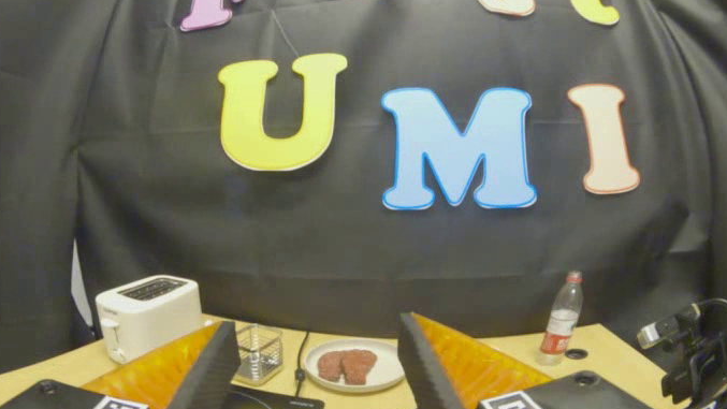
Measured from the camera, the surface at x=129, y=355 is 516 millimetres away.
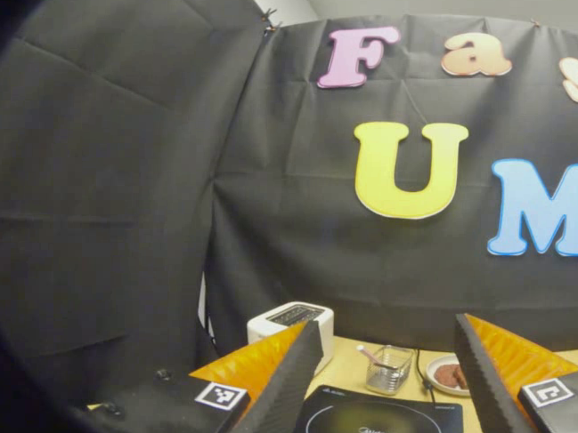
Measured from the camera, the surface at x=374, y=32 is 1005 millimetres away.
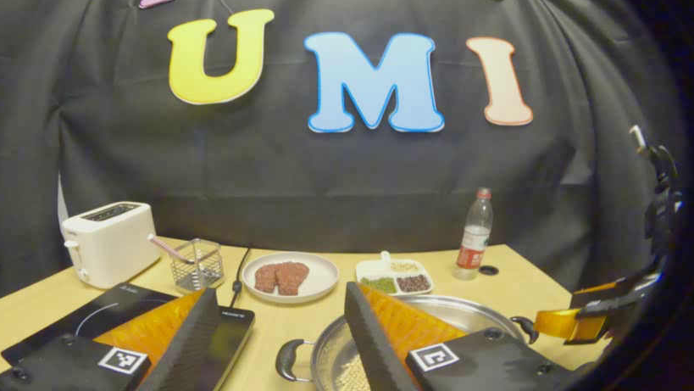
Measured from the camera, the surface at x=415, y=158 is 778 millimetres away.
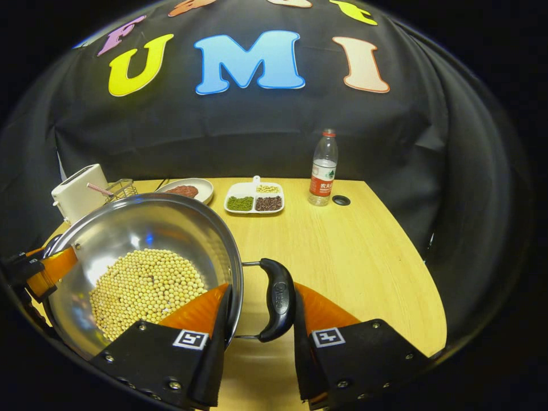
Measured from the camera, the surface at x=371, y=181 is 622 millimetres away.
